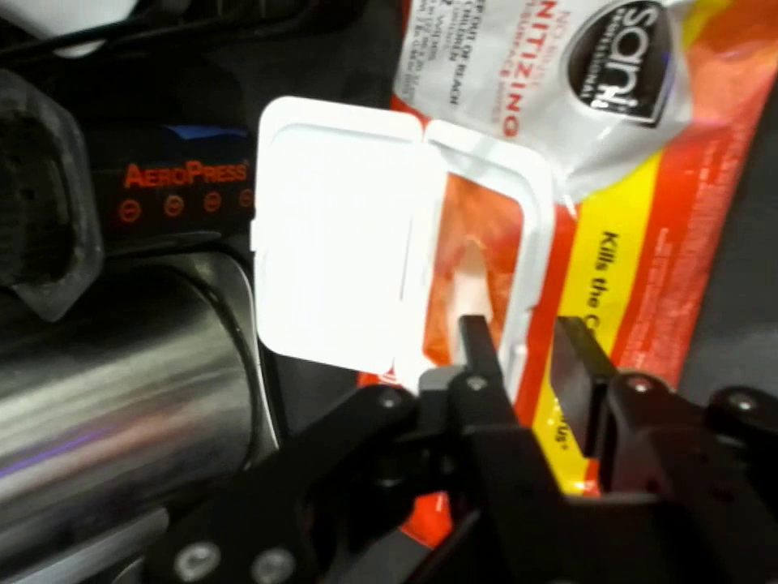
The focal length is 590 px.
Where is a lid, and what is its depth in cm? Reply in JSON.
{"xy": [352, 165], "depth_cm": 21.6}
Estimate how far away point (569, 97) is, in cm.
18.0
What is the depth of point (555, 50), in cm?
18.2
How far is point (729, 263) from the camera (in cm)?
22.8
